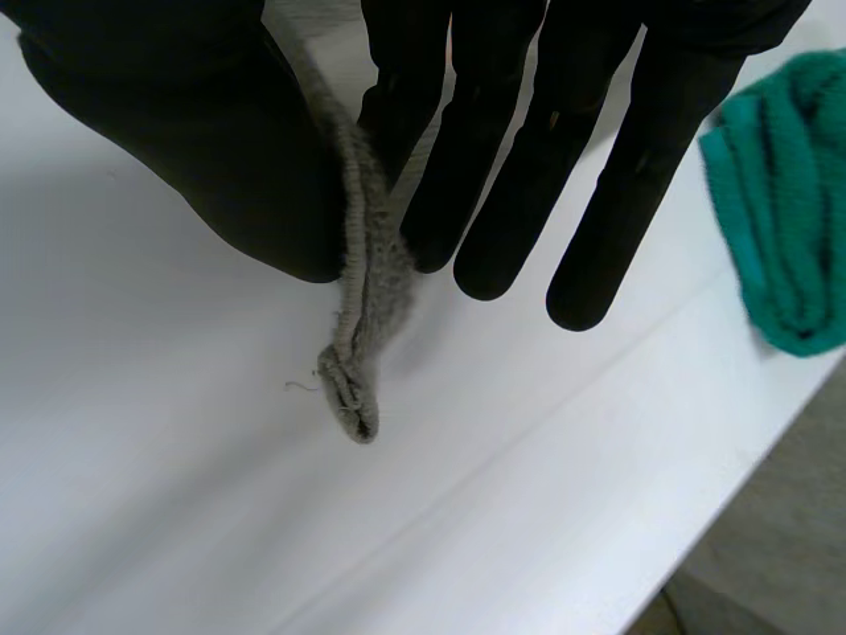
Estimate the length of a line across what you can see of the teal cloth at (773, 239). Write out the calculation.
Actual span ≈ 16.1 cm
Edges: (773, 74), (773, 344)
Apparent span = 344 - 74 = 270 px
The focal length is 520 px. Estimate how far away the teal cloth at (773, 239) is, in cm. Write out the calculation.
Distance = focal length · actual span / apparent span = 520 · 16.1 / 270 = 31.0 cm
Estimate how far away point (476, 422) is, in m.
0.236
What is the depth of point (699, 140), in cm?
32.5
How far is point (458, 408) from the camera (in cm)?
23.2
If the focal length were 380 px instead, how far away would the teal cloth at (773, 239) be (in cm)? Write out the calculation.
Distance = focal length · actual span / apparent span = 380 · 16.1 / 270 = 22.7 cm
